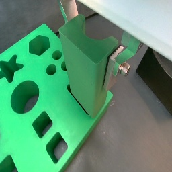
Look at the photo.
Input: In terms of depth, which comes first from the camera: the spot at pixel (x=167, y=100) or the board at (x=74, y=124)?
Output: board at (x=74, y=124)
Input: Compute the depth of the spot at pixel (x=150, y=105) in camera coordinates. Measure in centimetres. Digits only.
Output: 24.7
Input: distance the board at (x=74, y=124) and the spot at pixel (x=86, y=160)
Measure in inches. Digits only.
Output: 2.7
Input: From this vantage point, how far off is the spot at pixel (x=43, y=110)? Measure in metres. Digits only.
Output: 0.188
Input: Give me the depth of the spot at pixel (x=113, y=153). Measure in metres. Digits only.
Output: 0.207
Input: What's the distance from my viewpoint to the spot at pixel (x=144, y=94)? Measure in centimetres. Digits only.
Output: 25.7
